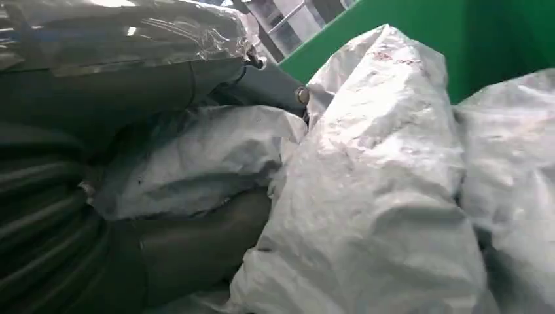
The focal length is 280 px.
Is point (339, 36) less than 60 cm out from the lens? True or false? True
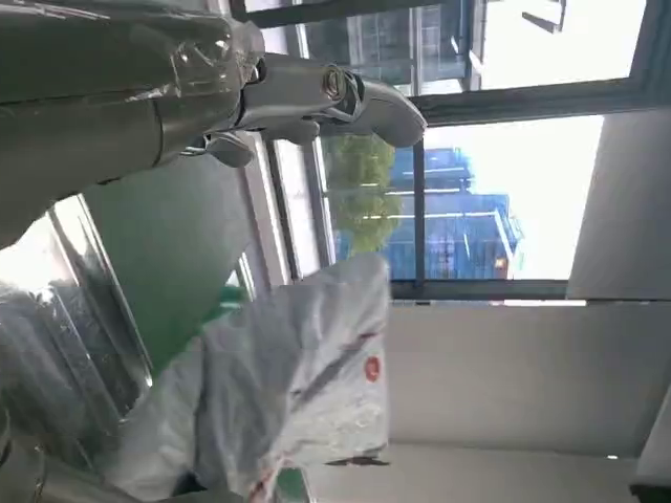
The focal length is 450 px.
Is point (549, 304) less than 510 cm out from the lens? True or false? True
